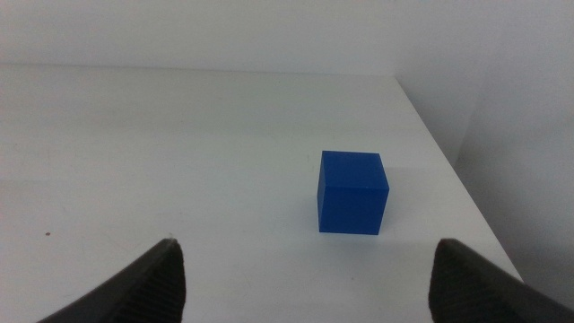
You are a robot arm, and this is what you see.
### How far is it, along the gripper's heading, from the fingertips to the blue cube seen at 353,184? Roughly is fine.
7 inches forward.

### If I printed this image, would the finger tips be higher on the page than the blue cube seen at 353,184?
No.

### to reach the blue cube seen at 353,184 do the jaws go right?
Yes

